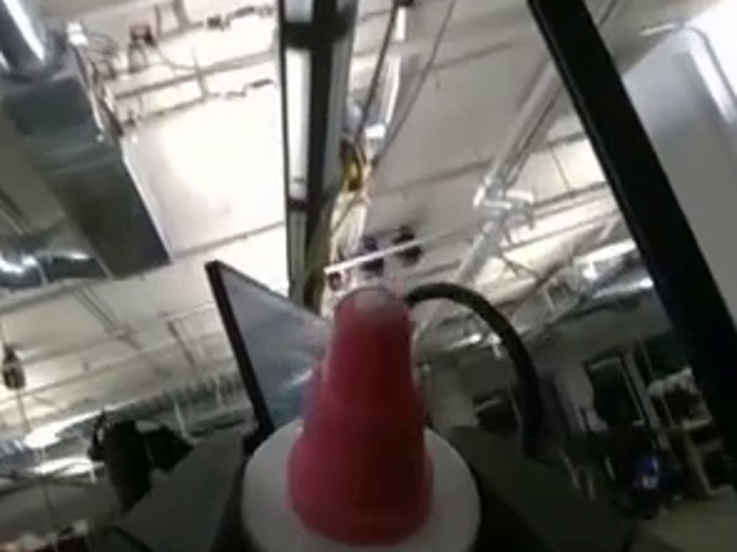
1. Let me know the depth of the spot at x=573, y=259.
Maybe 5.18 metres.
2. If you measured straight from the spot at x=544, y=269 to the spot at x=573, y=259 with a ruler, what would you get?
About 0.19 metres apart.
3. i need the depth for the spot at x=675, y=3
3.67 metres.
